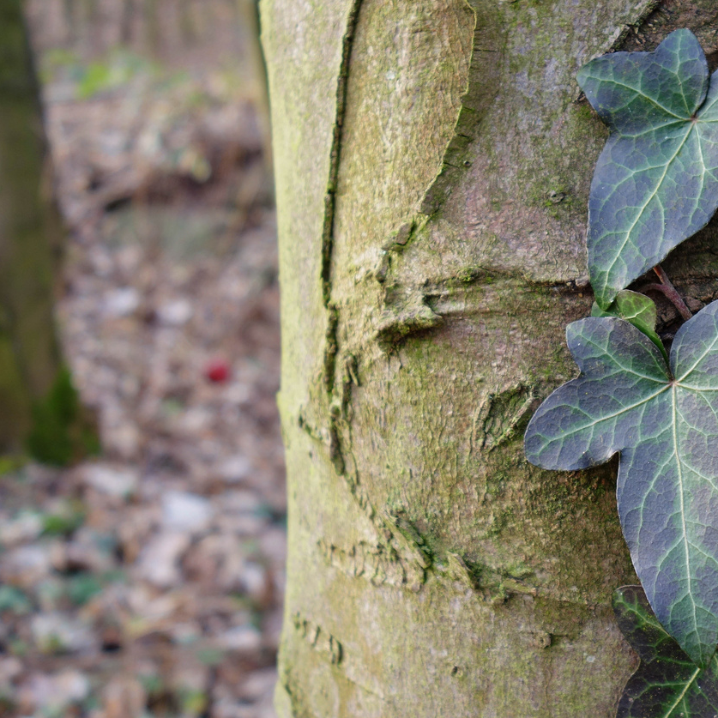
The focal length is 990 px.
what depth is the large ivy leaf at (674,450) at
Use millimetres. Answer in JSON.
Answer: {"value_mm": 204}
